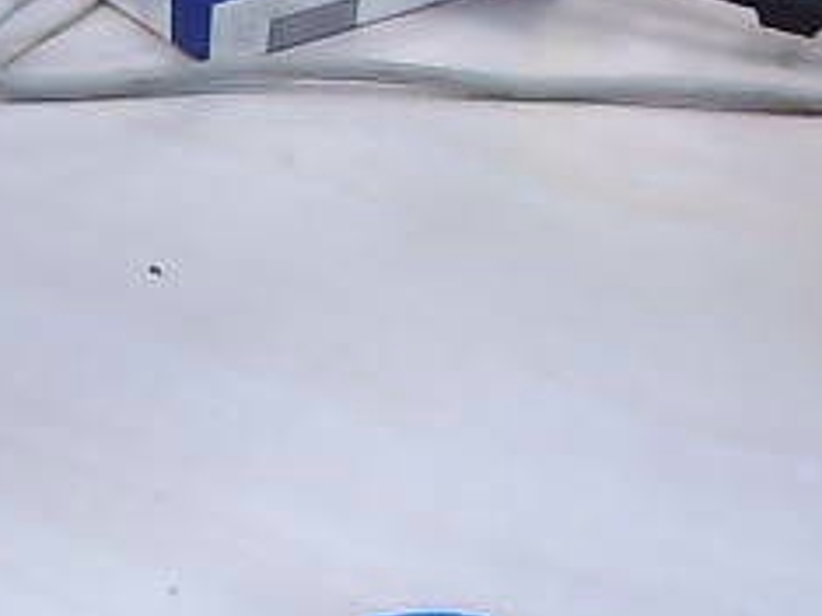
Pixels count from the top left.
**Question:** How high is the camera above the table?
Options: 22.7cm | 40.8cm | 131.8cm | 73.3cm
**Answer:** 22.7cm

